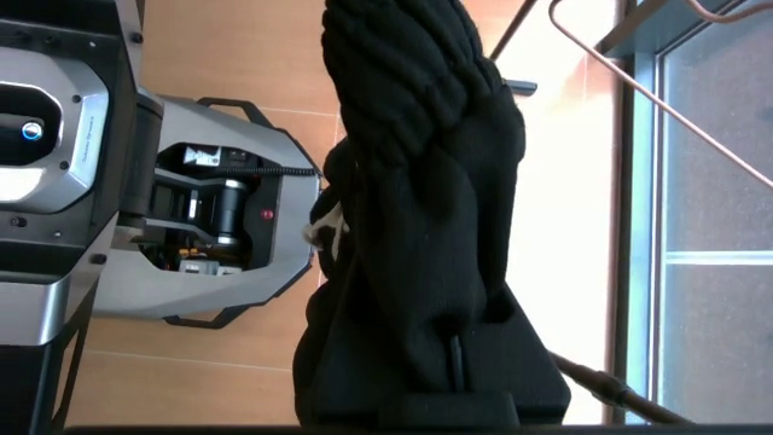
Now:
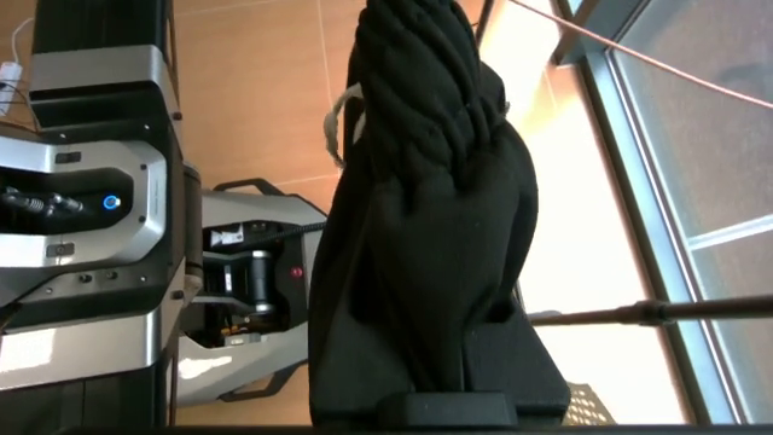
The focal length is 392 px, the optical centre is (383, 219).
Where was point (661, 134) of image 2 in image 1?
[680, 160]
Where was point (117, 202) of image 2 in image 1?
[39, 133]
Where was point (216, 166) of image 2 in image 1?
[207, 71]
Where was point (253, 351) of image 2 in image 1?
[206, 283]
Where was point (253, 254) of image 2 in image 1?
[226, 183]
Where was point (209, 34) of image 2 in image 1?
out of view
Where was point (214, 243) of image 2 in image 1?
[187, 161]
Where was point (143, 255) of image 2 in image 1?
[61, 207]
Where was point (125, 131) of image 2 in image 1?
[61, 43]
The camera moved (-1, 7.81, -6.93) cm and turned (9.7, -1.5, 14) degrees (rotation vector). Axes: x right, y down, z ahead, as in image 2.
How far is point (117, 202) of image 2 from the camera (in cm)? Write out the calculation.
Match in image 1: (39, 133)
Lens distortion: small
Without the rotation = (39, 133) rotated by (-9.7, 1.5, -14) degrees = (56, 283)
Shift in y = 283 - 202 = 81 px
Pixels from centre = 283 - 219 = 64 px
Depth = (focal length × move down - pixels from centre × move ahead) / shift = (392 × 7.81 - 64 × (-6.93)) / 81 = (3061.52 - (-443.52)) / 81 = 3505.04 / 81 = 43.3 cm
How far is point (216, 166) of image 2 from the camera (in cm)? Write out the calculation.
Match in image 1: (207, 71)
Lens distortion: small
Without the rotation = (207, 71) rotated by (-9.7, 1.5, -14) degrees = (204, 186)
Shift in y = 186 - 166 = 20 px
Pixels from centre = 186 - 219 = -33 px
Depth = (focal length × move down - pixels from centre × move ahead) / shift = (392 × 7.81 - (-33) × (-6.93)) / 20 = (3061.52 - 228.69) / 20 = 2832.83 / 20 = 141.6 cm
